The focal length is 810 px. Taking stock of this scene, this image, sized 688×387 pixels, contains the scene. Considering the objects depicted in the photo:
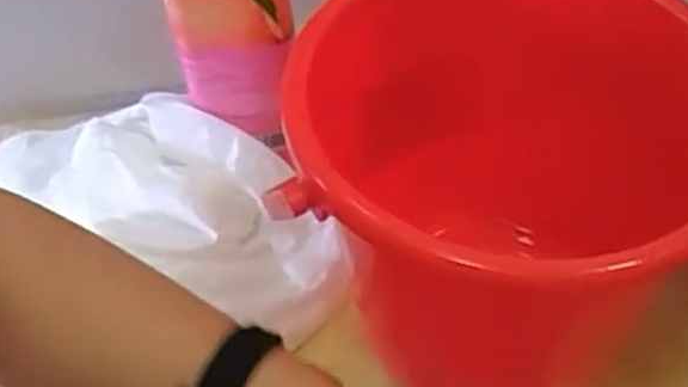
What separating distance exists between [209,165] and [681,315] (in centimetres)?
33.2

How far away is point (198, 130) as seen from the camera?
578 millimetres

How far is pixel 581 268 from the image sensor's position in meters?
0.308

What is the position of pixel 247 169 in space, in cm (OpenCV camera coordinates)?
(-6.2, -1.5, 56.1)

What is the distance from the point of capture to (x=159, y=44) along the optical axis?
694 mm

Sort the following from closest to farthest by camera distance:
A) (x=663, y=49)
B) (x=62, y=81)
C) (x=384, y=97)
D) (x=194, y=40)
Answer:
(x=663, y=49), (x=384, y=97), (x=194, y=40), (x=62, y=81)

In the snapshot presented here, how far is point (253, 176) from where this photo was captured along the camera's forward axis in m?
0.555

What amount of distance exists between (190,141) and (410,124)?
162mm

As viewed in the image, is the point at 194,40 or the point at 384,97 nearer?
the point at 384,97

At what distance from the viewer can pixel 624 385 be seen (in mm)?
494

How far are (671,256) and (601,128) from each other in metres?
0.176

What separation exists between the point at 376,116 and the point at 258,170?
110 mm

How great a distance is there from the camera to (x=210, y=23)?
20.92 inches

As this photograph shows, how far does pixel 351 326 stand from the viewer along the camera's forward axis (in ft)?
1.734

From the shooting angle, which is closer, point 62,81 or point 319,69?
point 319,69

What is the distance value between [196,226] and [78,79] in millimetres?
249

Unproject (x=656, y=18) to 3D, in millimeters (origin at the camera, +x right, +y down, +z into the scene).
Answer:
(168, -95, 421)

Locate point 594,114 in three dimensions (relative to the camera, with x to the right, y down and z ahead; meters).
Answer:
(0.151, -0.048, 0.473)

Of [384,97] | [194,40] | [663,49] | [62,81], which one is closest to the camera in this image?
[663,49]

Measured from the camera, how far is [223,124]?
0.573m

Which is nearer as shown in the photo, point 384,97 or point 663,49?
point 663,49

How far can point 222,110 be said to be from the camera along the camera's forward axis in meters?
0.579

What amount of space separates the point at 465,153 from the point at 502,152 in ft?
0.078
